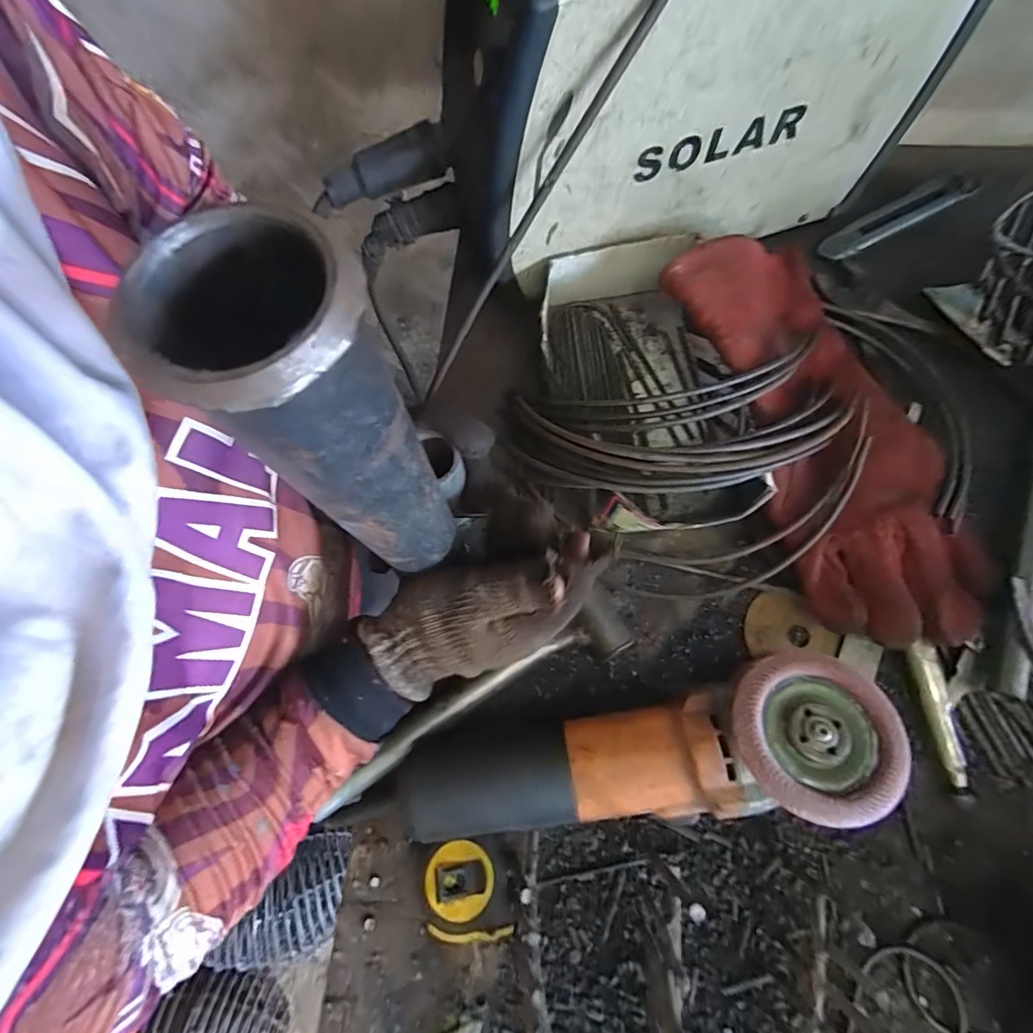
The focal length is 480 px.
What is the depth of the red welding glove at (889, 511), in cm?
36.3
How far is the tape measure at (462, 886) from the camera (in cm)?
30.7
